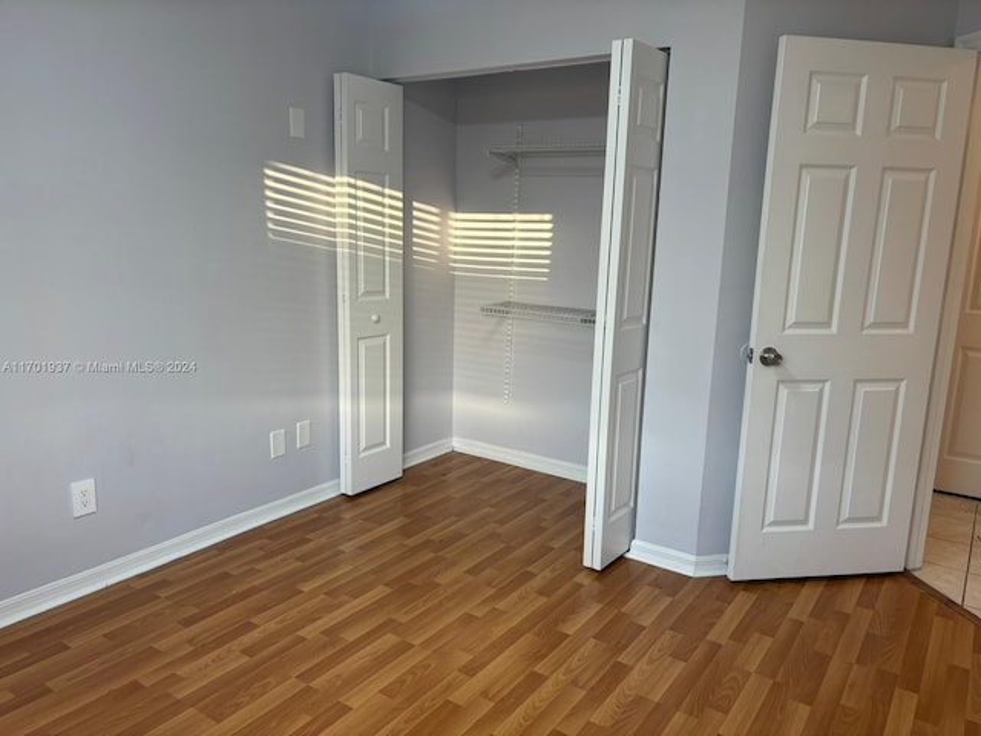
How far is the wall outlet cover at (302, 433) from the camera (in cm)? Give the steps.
Opposite edges: (303, 420), (303, 447)
Real size ~ 13.4 cm
Apparent size = 447 - 420 = 27 px
Focal length ~ 700 px
Depth = focal length * real size / apparent size = 700 * 13.4 / 27 = 347.4 cm
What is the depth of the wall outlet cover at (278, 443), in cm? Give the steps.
Opposite edges: (277, 429), (278, 457)
Real size ~ 13.2 cm
Apparent size = sqrt((278 - 277)**2 + (457 - 429)**2) = 28 px
Depth = focal length * real size / apparent size = 700 * 13.2 / 28 = 330.0 cm
